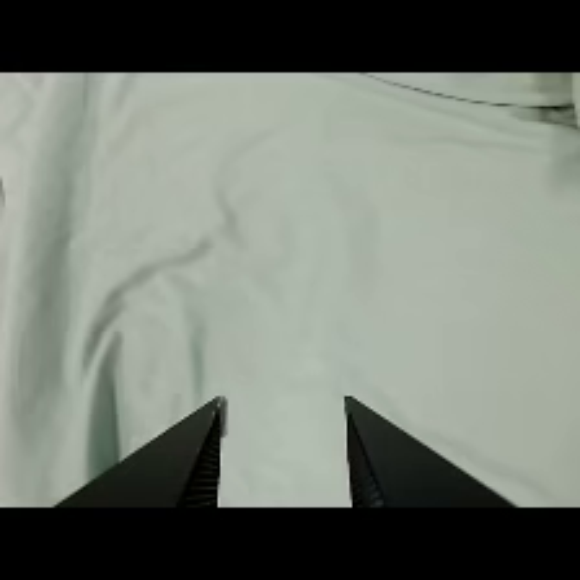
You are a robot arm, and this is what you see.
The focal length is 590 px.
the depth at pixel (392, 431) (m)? Roughly 0.139 meters from the viewpoint.
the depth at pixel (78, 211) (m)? Roughly 0.449 meters from the viewpoint.
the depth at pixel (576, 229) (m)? Roughly 0.324 meters from the viewpoint.
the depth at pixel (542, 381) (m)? Roughly 0.324 meters from the viewpoint.
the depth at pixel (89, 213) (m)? Roughly 0.445 meters from the viewpoint.
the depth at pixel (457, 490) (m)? Roughly 0.108 meters from the viewpoint.
